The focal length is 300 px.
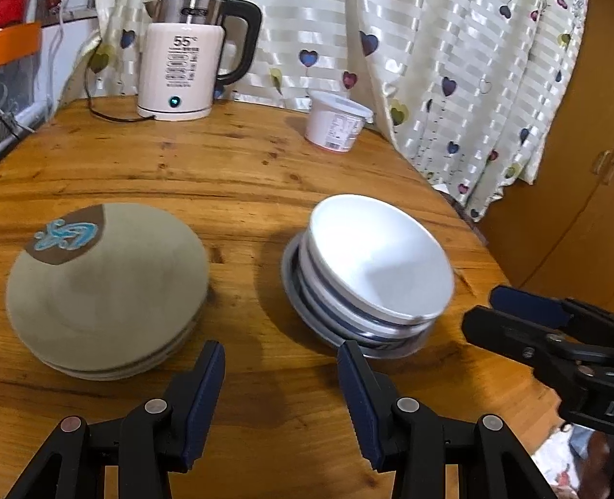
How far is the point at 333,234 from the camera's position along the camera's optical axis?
0.662 ft

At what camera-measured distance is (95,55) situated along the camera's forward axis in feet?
1.421

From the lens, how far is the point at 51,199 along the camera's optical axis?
0.759 ft

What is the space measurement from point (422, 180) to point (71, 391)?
630 mm

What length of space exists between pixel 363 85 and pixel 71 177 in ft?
2.218

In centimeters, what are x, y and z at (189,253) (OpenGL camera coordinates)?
(-8.3, -0.2, -19.9)

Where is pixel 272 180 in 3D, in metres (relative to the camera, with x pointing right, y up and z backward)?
(-0.043, 0.090, -0.374)

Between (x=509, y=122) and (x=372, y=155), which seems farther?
(x=509, y=122)

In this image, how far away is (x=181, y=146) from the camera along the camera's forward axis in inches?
14.92

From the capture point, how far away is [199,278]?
185 mm

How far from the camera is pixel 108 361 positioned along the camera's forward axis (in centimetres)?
12.3

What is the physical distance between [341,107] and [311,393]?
425mm

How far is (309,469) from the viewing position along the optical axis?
0.476ft

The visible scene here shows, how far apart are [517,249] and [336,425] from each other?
1.067 metres

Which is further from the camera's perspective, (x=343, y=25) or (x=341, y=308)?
(x=343, y=25)

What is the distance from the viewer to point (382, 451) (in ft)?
0.205

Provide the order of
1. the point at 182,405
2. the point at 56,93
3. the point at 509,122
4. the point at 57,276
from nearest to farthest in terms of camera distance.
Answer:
the point at 182,405 → the point at 57,276 → the point at 56,93 → the point at 509,122

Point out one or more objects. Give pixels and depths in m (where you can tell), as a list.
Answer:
- white plastic tub (337, 124): 0.474 m
- grey plate (294, 286): 0.196 m
- wooden cabinet (594, 142)
- white electric kettle (183, 80): 0.404 m
- round wooden table (232, 180): 0.346 m
